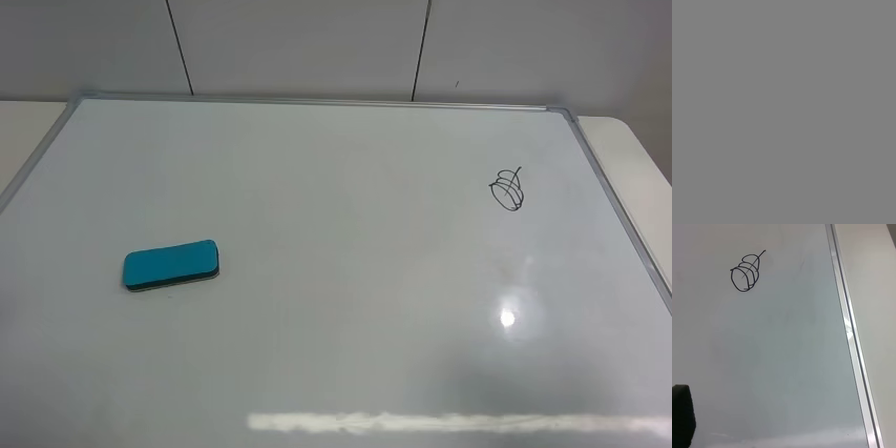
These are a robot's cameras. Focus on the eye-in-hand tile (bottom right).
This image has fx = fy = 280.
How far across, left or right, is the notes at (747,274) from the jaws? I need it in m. Something like 0.098 meters left.
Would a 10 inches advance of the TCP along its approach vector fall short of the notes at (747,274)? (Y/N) Y
